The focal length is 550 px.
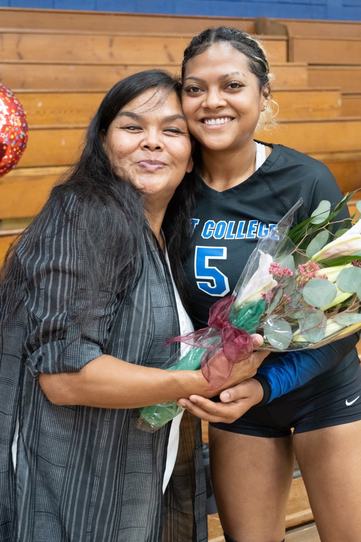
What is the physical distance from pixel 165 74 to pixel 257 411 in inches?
31.4

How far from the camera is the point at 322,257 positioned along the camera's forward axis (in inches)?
38.8

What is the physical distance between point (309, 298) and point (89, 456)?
0.50m

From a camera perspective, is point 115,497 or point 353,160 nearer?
point 115,497

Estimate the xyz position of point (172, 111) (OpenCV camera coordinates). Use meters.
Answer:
(-0.02, -0.35, 1.18)

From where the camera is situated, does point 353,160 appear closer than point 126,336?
No

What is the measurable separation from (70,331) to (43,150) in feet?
7.28

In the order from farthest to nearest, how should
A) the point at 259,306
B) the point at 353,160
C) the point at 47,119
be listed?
1. the point at 353,160
2. the point at 47,119
3. the point at 259,306

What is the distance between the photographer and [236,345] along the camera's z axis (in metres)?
0.95

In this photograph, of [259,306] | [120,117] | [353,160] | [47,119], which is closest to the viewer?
[259,306]

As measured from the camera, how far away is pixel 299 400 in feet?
4.08

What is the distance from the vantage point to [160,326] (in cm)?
105

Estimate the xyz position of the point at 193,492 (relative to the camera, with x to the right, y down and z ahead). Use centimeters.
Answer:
(3, 49, 121)

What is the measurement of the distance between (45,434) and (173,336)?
0.99 ft

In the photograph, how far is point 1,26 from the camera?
3.67m

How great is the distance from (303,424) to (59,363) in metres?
0.62

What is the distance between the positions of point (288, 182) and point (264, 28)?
12.1ft

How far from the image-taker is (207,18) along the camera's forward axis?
428cm

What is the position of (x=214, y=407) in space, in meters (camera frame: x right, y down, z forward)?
(0.06, 0.25, 1.00)

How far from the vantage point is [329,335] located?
3.13 ft

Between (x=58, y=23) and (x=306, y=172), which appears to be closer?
(x=306, y=172)

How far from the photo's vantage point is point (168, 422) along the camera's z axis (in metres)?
1.12

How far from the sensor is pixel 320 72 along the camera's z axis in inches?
174
